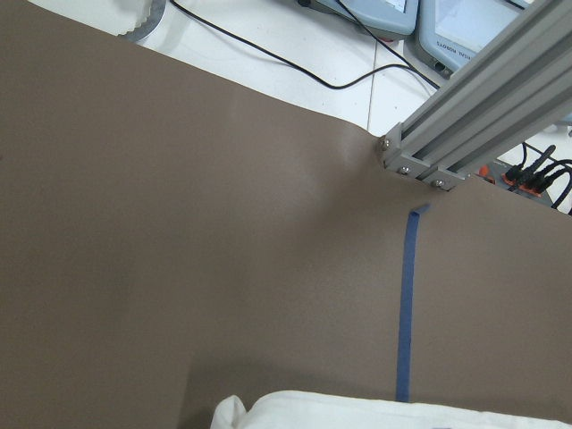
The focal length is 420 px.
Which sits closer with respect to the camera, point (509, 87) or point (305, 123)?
point (509, 87)

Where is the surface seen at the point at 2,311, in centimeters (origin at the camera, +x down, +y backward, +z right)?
(4.8, -21.2, -14.5)

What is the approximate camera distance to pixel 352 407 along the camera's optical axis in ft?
0.825

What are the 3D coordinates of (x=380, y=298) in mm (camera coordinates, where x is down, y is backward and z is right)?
(57, -294, 66)

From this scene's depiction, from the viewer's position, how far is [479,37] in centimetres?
59.7

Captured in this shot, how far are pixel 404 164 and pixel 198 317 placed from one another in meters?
0.195

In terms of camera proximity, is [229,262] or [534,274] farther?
[534,274]

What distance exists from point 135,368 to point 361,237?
6.87 inches

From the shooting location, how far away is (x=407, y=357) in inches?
11.16

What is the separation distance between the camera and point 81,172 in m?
0.253

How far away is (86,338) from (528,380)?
311 mm

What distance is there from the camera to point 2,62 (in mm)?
261

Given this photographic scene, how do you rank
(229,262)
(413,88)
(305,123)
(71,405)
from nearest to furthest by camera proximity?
1. (71,405)
2. (229,262)
3. (305,123)
4. (413,88)

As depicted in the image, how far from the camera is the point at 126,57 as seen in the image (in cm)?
29.5

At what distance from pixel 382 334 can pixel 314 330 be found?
51 millimetres

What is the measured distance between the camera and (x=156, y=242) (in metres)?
0.253

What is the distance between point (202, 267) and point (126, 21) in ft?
1.035

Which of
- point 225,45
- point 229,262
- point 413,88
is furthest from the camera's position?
point 413,88

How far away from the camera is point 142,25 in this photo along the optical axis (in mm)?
427

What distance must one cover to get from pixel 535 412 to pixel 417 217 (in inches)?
6.58

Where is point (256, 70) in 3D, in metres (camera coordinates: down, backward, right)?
(-0.165, -0.469, -0.033)

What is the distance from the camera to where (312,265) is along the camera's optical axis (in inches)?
11.21

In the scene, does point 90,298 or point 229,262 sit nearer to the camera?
point 90,298
